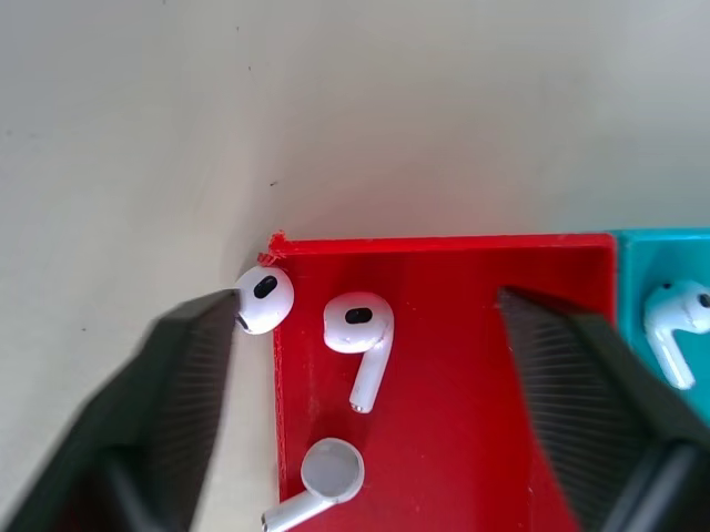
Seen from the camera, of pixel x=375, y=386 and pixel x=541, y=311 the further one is pixel x=375, y=386.
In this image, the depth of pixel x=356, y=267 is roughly 122 mm.
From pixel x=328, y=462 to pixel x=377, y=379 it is 33 mm.
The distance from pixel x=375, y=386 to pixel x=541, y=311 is 54 mm.
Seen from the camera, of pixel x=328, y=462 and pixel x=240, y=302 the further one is pixel x=328, y=462.
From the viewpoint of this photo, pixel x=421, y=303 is 120 mm away.
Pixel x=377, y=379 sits 118 mm from the camera.
